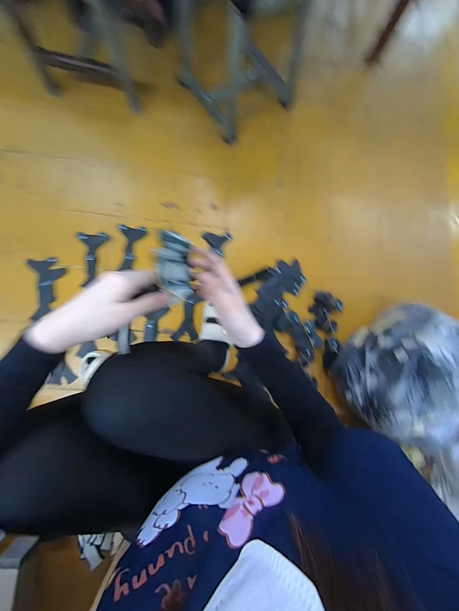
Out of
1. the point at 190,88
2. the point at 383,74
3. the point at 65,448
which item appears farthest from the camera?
the point at 383,74

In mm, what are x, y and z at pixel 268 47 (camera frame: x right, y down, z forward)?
(138, -923, 786)

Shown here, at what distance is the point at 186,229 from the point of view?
0.80 metres

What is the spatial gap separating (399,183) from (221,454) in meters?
0.95

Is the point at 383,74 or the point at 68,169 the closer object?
the point at 68,169

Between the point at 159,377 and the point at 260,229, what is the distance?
25.59 inches

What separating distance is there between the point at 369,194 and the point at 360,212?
66mm

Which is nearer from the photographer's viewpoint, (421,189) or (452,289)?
(421,189)

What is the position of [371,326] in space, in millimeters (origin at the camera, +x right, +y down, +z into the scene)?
(463, 68, 718)

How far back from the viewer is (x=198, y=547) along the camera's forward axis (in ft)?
0.75

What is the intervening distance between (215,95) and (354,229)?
0.72m

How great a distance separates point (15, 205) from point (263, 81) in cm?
100.1

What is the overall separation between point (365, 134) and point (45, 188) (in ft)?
3.70

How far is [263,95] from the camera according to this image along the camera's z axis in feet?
2.90

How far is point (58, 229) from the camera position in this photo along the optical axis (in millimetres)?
731

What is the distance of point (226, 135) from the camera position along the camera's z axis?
0.82m

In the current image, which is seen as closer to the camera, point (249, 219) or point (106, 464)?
point (106, 464)

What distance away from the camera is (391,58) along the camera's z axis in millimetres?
992

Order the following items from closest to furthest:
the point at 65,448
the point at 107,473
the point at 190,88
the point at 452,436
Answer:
the point at 65,448 < the point at 107,473 < the point at 452,436 < the point at 190,88

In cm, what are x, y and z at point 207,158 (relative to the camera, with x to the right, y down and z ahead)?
(-10.1, -66.8, 99.6)

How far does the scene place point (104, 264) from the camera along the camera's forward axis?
2.459 feet

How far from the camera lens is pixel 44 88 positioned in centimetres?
80.4

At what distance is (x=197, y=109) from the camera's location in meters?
0.90
